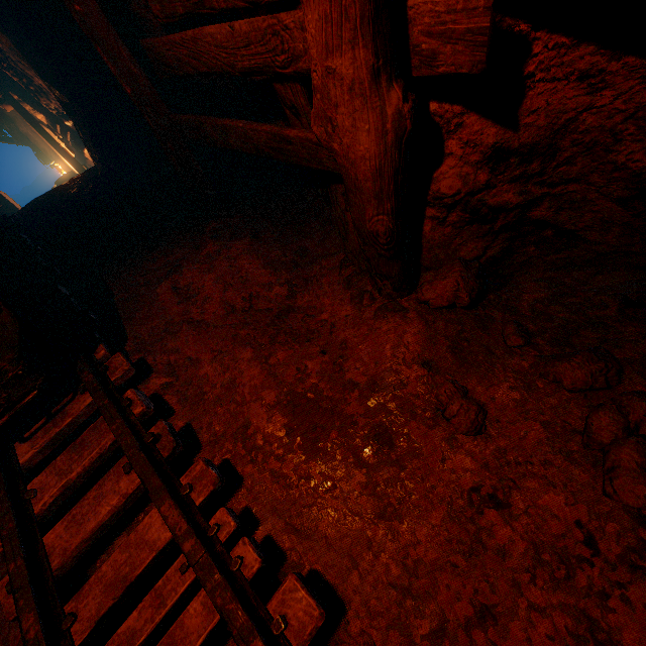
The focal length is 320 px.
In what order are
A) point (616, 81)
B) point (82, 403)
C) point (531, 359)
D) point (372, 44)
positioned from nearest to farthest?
point (372, 44)
point (616, 81)
point (531, 359)
point (82, 403)

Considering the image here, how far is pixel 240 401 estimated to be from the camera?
7.33 ft

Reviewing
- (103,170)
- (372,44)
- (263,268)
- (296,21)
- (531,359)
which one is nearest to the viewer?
(372,44)

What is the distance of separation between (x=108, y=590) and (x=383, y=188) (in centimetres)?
230

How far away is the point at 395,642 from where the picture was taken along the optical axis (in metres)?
1.33

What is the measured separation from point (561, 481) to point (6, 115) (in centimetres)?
1569

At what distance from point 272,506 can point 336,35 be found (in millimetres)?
2116

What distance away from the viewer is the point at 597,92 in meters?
1.30

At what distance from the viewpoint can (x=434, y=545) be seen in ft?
4.84

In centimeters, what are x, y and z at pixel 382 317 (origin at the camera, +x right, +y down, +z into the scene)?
(39, -4, 212)

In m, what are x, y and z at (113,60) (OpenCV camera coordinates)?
(-1.67, -2.10, 2.58)

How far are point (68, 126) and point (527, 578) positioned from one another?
1178 cm

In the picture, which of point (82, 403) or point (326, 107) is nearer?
point (326, 107)

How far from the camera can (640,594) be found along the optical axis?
3.91 ft

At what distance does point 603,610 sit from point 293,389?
1.65 meters

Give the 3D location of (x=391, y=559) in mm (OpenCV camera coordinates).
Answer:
(313, 1086, 1482)

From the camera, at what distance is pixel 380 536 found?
61.4 inches

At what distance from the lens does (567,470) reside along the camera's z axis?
146 centimetres

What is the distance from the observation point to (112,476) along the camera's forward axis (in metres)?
1.87

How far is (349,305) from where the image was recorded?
233 cm

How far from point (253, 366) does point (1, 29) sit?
7.41 m

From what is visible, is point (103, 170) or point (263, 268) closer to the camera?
point (263, 268)

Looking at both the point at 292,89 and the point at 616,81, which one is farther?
the point at 292,89
